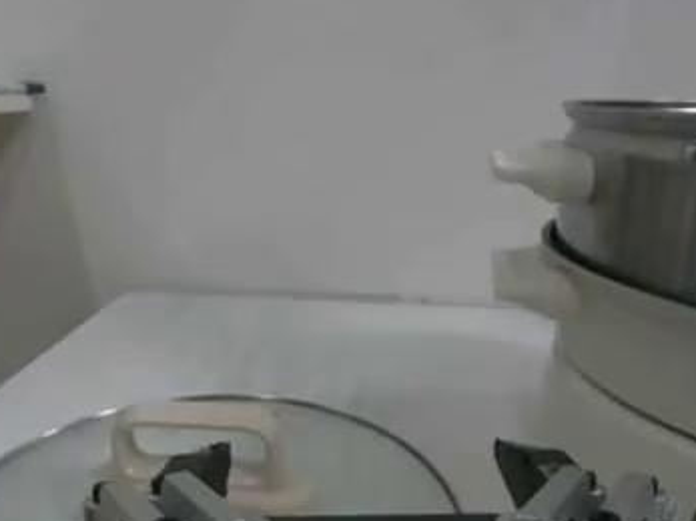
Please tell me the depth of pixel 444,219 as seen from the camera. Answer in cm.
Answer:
68.7 centimetres.
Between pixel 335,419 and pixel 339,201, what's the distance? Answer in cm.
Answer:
29.6 centimetres.
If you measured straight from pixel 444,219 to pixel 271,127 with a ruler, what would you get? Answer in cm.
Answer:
20.1 centimetres.
